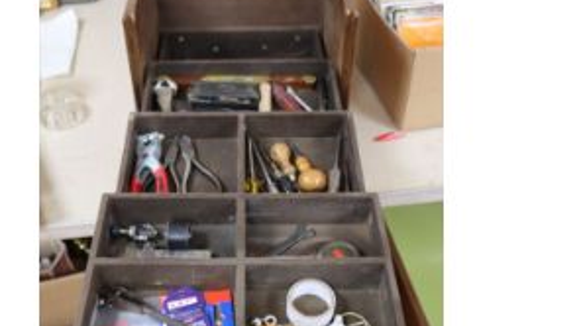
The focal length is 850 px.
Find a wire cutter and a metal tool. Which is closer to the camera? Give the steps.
Wire cutter: pixel (150, 163), depth: about 131.9 cm
Metal tool: pixel (150, 311), depth: about 115.7 cm
Depths: 115.7 < 131.9
Closer: metal tool
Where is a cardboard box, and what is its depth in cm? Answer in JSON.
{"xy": [397, 67], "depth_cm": 151.8}
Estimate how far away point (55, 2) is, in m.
1.916
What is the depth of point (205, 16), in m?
1.694
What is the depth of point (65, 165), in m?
1.490
